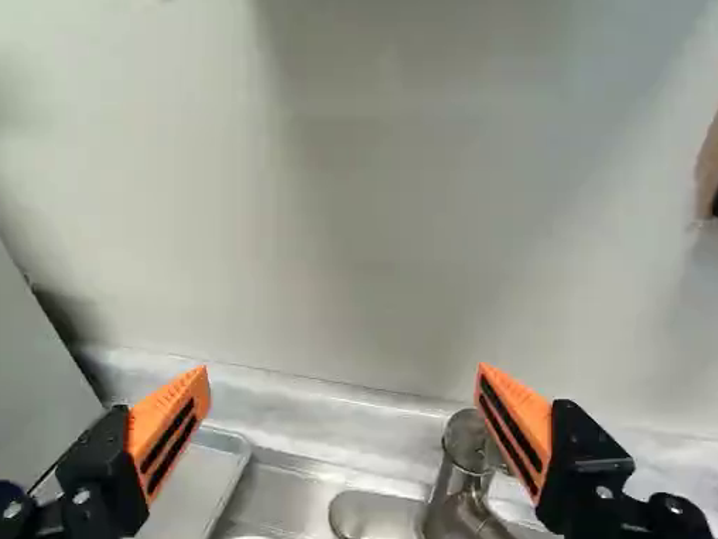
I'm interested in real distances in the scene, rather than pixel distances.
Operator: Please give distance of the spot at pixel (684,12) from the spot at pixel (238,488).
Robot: approximately 58.3 centimeters
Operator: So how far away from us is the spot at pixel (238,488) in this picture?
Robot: approximately 39.4 centimeters
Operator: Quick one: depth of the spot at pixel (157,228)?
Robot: approximately 36.6 centimeters
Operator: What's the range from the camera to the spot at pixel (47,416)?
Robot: approximately 37.0 centimeters
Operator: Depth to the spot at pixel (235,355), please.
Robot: approximately 44.2 centimeters
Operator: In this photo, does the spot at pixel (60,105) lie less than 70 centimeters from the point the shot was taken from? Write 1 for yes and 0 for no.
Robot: 1
